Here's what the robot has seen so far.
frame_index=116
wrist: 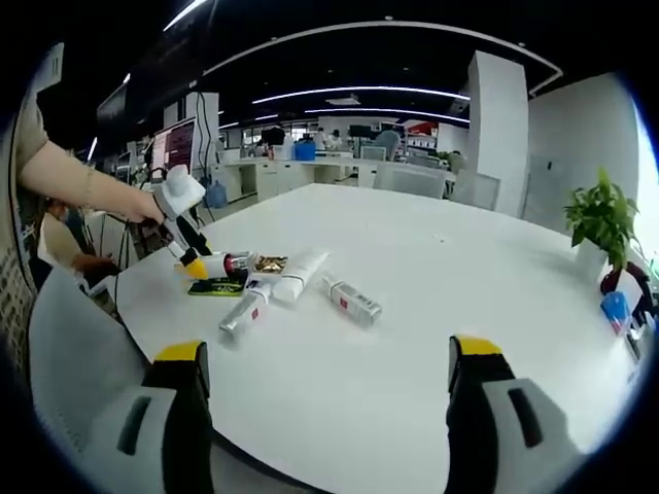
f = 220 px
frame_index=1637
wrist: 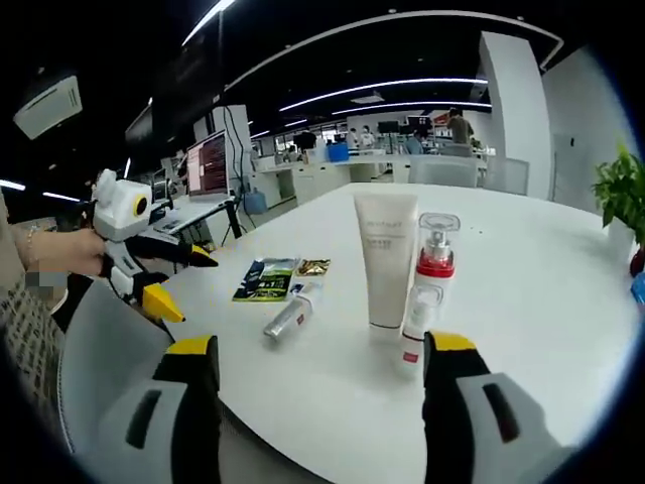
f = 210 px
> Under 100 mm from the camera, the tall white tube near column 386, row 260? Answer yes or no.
no
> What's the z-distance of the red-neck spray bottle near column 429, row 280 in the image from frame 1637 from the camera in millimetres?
172 mm
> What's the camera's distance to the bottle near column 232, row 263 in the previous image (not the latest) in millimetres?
372 mm
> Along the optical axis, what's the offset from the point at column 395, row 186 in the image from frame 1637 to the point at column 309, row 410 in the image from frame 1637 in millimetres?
-875 mm
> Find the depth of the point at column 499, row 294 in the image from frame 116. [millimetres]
324 mm
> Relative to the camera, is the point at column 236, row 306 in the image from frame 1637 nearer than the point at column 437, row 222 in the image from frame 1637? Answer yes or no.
no
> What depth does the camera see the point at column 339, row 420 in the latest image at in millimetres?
158 mm
